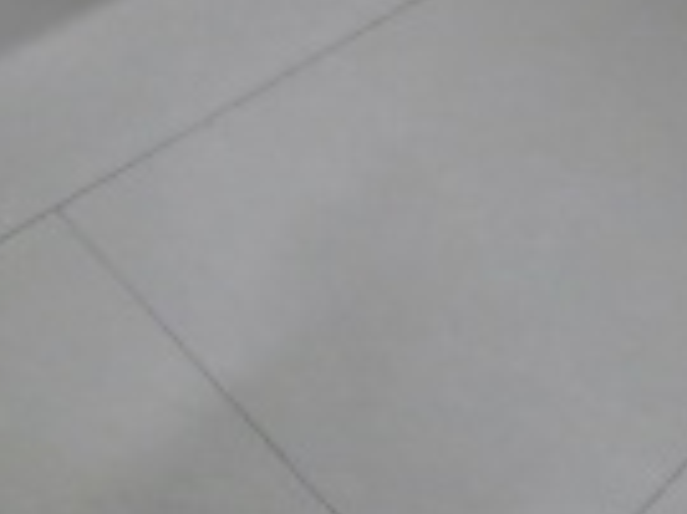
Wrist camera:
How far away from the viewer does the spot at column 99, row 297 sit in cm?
Approx. 16.5 cm
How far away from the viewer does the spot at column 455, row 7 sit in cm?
Approx. 21.9 cm
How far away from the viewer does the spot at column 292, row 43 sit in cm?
Approx. 20.3 cm
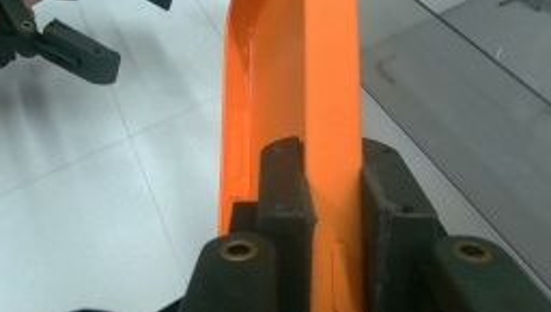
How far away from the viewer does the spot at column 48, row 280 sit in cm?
Approx. 26.6 cm
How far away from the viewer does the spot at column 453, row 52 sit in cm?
Approx. 20.0 cm
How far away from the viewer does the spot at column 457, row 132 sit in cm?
Approx. 23.3 cm
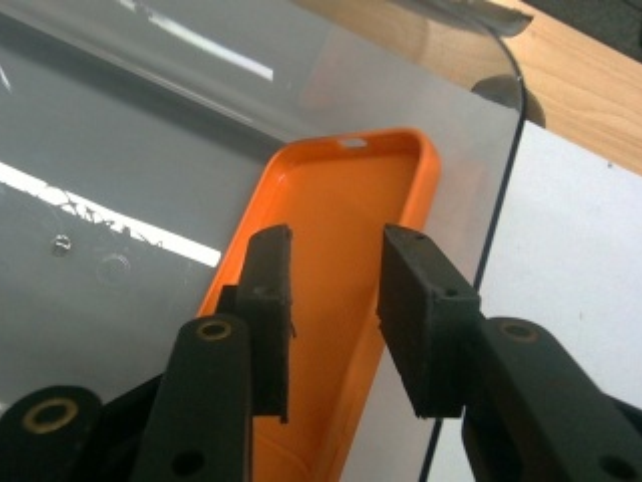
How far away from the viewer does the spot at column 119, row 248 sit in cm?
Approx. 17.1 cm
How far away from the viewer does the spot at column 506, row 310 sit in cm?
Approx. 20.7 cm
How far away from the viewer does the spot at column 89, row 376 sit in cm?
Approx. 15.8 cm
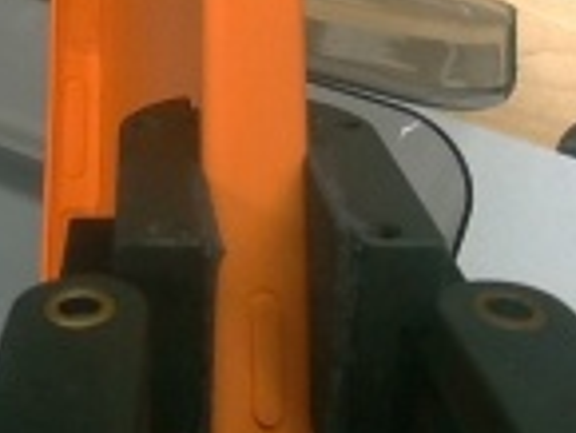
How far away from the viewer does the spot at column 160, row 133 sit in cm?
Approx. 9.8 cm
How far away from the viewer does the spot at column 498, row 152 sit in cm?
Approx. 31.7 cm
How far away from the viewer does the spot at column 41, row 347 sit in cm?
Approx. 6.5 cm
